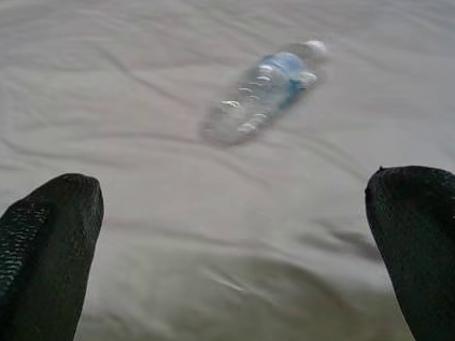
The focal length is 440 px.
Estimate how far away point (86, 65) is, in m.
0.572
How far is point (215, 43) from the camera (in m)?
0.594
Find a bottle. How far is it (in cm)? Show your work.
Pixel: (271, 85)
Opposite edges: (247, 72), (281, 111)
Apparent span = sqrt((281 - 247)**2 + (111 - 72)**2) = 52 px
Real span ~ 6.0 cm
Depth = focal length * real span / apparent span = 440 * 6.0 / 52 = 50.8 cm
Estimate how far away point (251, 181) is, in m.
0.414
